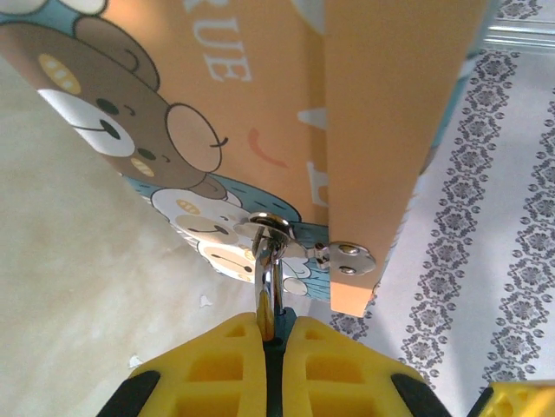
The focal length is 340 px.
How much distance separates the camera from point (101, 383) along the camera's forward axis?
12.1 centimetres

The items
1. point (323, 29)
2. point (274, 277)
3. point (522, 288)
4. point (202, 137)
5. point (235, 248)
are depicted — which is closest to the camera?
point (323, 29)

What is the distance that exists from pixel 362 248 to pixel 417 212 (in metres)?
0.611

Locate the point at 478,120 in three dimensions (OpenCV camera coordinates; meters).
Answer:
(0.385, -0.169, 0.630)

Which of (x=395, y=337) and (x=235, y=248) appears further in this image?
(x=395, y=337)

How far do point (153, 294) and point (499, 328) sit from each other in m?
0.641

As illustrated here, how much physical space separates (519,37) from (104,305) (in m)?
0.792

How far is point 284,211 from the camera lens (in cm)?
7.9

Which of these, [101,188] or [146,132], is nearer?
[146,132]

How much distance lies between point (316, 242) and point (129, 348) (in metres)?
0.091

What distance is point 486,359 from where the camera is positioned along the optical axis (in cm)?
57.5

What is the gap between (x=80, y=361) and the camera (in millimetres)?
108

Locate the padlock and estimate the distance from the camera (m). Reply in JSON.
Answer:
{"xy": [270, 282], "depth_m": 0.083}

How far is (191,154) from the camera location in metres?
0.069

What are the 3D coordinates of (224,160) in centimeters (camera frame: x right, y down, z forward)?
(-0.9, -1.0, 6.7)

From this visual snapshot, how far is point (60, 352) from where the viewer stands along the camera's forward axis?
99mm

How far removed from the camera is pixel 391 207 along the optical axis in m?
0.061

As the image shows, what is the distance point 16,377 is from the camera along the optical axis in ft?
0.289
